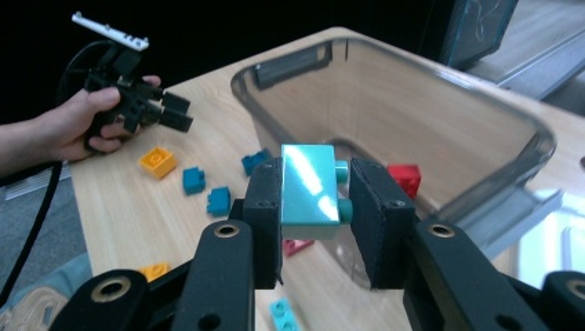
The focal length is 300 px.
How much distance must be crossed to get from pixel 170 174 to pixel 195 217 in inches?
3.38

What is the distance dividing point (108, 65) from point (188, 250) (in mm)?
248

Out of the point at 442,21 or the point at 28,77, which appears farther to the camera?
the point at 442,21

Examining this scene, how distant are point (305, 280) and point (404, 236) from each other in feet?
0.720

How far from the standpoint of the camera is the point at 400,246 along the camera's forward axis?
0.239 ft

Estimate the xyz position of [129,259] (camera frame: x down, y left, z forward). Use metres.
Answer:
(0.095, 0.165, 0.303)

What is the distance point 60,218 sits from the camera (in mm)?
1189

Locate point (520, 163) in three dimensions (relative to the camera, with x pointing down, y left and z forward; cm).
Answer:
(-0.2, -14.2, 18.4)

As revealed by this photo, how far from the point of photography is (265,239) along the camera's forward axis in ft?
0.245

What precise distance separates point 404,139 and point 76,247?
123.0 centimetres

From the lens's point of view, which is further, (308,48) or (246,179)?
(246,179)

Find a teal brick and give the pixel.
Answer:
[309,188]

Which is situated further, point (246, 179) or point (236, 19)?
point (236, 19)

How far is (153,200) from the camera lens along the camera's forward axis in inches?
14.08

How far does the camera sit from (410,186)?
12.07 inches

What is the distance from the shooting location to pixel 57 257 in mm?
1062

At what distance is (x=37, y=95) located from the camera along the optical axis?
86.9cm

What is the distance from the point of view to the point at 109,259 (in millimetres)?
305
